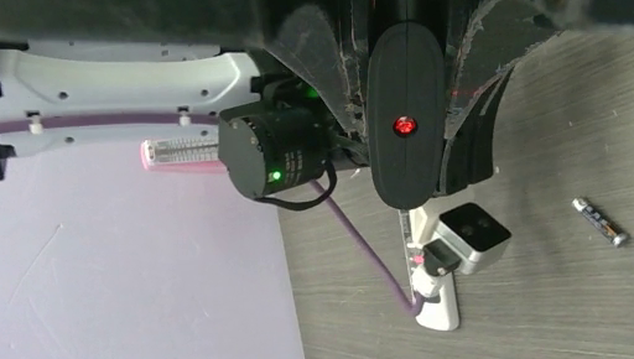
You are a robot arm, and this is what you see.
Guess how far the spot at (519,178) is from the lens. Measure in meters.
0.39 meters.
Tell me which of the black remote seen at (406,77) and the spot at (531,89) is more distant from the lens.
The spot at (531,89).
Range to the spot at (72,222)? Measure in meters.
0.80 meters.
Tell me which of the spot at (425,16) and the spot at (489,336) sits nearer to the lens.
The spot at (425,16).
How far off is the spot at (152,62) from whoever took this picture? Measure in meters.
0.41 meters.
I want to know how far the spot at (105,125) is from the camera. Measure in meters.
0.40 meters.
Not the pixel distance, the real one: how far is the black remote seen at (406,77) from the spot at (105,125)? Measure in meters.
0.35 meters.
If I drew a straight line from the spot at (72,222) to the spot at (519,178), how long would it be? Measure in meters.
0.65 meters.
